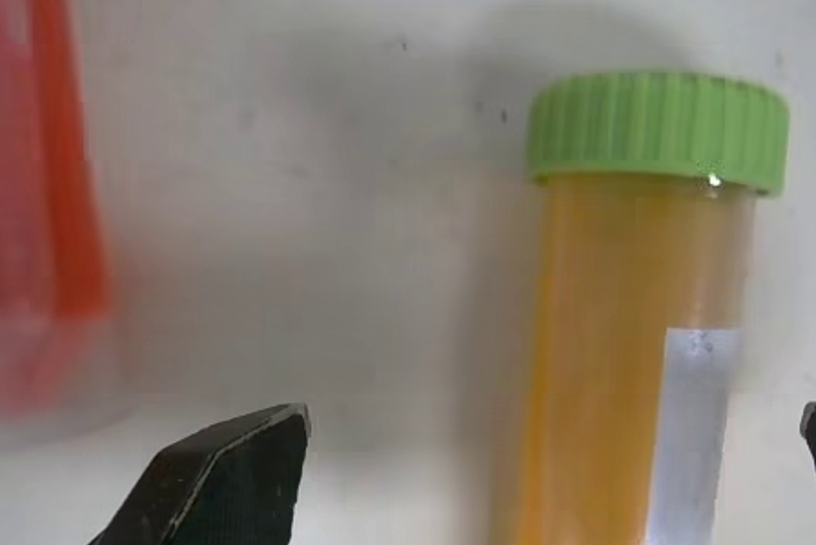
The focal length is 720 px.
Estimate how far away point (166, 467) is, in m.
0.073
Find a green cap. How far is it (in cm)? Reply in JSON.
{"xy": [667, 123], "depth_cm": 9.1}
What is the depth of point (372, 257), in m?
0.114
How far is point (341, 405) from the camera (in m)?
0.117
